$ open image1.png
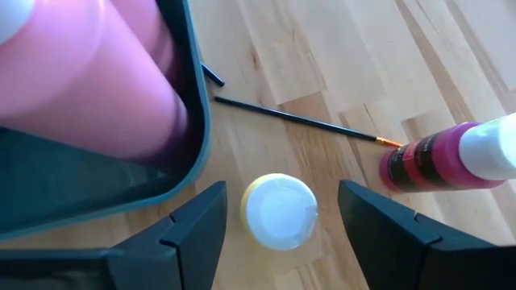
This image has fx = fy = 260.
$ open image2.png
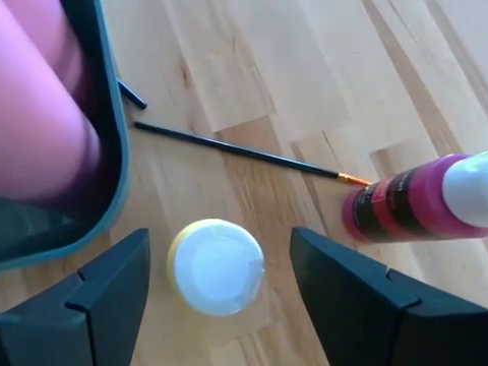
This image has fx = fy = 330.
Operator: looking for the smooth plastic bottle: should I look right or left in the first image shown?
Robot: Right
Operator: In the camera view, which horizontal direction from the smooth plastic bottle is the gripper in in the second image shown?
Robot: Left
